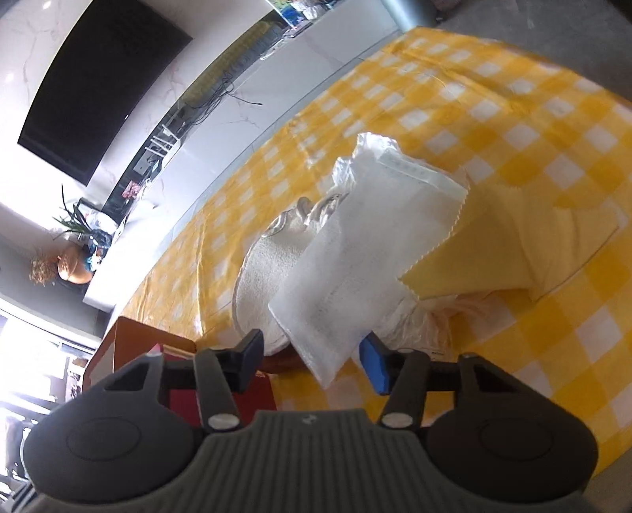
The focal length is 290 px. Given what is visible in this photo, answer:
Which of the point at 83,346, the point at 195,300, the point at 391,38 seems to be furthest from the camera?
the point at 83,346

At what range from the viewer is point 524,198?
0.184 metres

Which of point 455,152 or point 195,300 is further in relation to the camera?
point 195,300

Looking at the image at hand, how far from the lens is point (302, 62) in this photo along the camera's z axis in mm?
1305

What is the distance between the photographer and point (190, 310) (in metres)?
0.417

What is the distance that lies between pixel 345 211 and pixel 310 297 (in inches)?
2.63

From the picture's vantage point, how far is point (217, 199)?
1.693 feet

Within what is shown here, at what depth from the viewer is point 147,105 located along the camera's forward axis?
1425 mm

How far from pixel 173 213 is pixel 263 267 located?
1779mm

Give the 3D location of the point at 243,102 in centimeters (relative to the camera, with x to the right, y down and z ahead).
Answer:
(-36.6, -88.6, 140.0)

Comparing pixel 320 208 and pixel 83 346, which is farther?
pixel 83 346

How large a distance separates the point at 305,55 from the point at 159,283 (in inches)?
54.80

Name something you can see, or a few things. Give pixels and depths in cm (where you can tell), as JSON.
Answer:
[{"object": "cream towel", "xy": [261, 272], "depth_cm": 27.4}, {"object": "yellow rag", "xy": [514, 245]}, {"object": "white pouch", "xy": [356, 261]}]

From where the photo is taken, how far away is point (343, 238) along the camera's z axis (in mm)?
202

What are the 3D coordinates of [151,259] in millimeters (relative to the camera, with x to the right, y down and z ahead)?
(-1159, -49, 1922)

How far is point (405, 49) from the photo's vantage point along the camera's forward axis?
36.6cm

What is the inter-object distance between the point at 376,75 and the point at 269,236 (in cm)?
31.2

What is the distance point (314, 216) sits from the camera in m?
0.247
